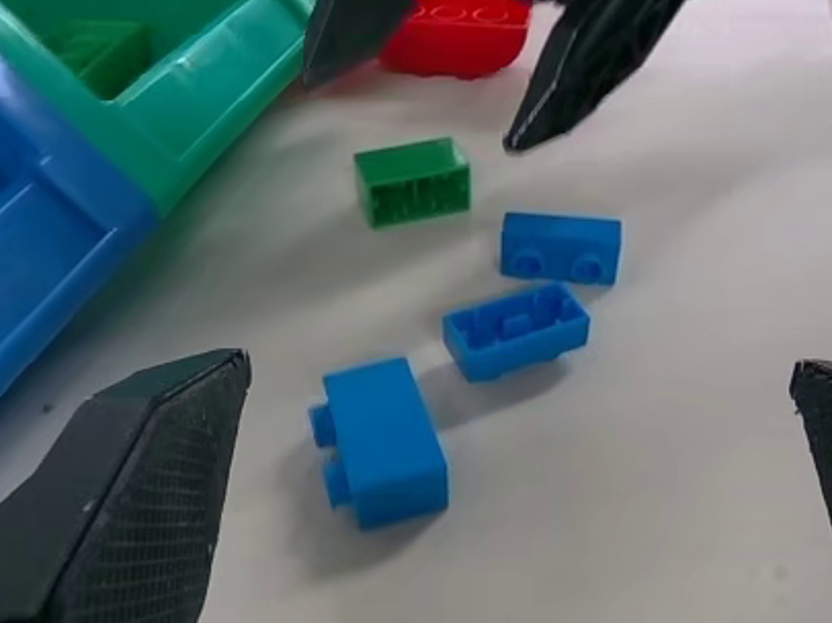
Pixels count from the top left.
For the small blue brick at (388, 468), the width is 21 millimetres.
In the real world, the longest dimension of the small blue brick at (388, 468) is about 36 millimetres.
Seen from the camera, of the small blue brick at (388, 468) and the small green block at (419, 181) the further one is the small green block.
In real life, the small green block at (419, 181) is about 34 millimetres long.
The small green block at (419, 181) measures 23 millimetres across.
